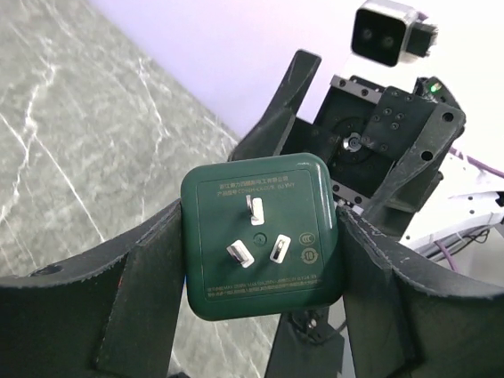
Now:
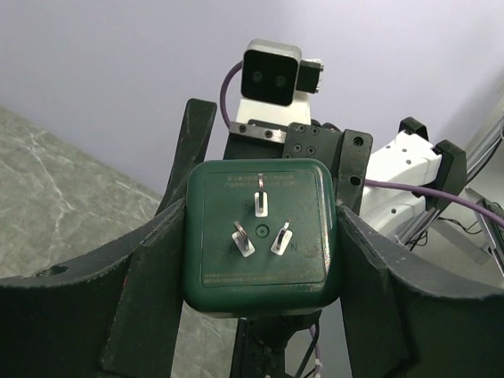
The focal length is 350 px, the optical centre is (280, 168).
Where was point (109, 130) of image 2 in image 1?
[205, 67]
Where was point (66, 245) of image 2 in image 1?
[162, 167]
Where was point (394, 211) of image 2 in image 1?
[471, 205]
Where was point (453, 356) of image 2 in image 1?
on the gripper
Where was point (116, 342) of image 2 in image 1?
on the gripper
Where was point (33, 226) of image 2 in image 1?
[139, 144]
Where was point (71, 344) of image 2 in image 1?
on the gripper
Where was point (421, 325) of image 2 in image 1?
on the gripper
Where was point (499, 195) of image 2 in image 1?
out of view
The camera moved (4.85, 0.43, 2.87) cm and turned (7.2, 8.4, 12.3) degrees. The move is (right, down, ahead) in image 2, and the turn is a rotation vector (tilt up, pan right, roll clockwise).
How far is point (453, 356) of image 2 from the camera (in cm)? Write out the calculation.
Same point in image 1: it moves with the camera, so can't triangulate
Estimated depth ≈ 5.5 cm
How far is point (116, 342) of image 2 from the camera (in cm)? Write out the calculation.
Same point in image 1: it moves with the camera, so can't triangulate
Estimated depth ≈ 7.7 cm
